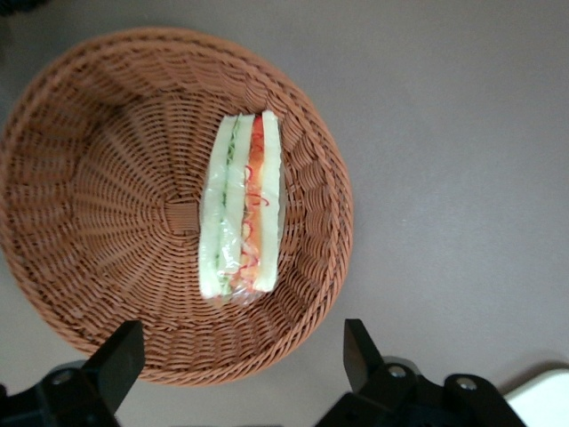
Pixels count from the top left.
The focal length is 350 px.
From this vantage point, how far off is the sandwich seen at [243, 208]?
23.0 cm.
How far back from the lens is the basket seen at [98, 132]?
29.8 cm.
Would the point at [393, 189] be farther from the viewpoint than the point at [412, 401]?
Yes.
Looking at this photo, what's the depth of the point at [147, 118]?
29.4 cm.
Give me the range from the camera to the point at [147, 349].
31.6 cm.
